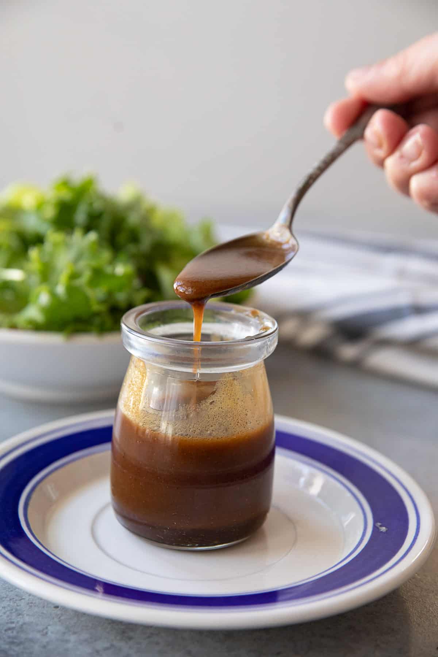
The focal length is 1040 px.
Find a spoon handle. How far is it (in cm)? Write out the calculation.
Pixel: (331, 158)
Endpoints: (276, 221), (397, 104)
Size in pixels = √((397 - 276)² + (221 - 104)²) = 168 px
Real size ≈ 7.1 cm
Depth = focal length × real size / size in pixels = 1040 × 7.1 / 168 = 44.0 cm
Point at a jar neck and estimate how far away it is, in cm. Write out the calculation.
Pixel: (216, 344)
Endpoints: (121, 332), (276, 340)
Size in pixels = √((276 - 121)² + (340 - 332)²) = 155 px
Real size ≈ 5.3 cm
Depth = focal length × real size / size in pixels = 1040 × 5.3 / 155 = 35.6 cm
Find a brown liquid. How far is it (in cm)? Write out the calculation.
Pixel: (191, 483)
Endpoints: (111, 478), (271, 489)
Size in pixels = √((271 - 111)² + (489 - 478)²) = 160 px
Real size ≈ 5.3 cm
Depth = focal length × real size / size in pixels = 1040 × 5.3 / 160 = 34.5 cm
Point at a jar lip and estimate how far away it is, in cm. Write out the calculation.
Pixel: (179, 303)
Endpoints: (120, 322), (277, 326)
Size in pixels = √((277 - 120)² + (326 - 322)²) = 157 px
Real size ≈ 5.5 cm
Depth = focal length × real size / size in pixels = 1040 × 5.5 / 157 = 36.4 cm
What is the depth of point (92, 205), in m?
0.564
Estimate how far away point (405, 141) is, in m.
0.475
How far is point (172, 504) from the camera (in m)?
0.344
